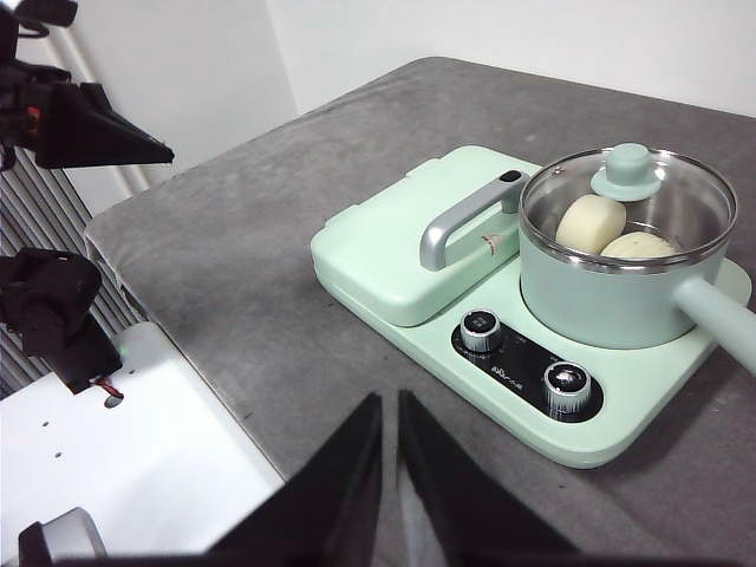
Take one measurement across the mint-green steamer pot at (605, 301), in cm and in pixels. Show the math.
Physical size ≈ 16.4 cm
Edges: (626, 347), (661, 151)
Apparent size = √((661 - 626)² + (347 - 151)²) = 199 px
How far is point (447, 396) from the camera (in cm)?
48.4
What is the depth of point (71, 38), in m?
1.28
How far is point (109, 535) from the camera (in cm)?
44.0
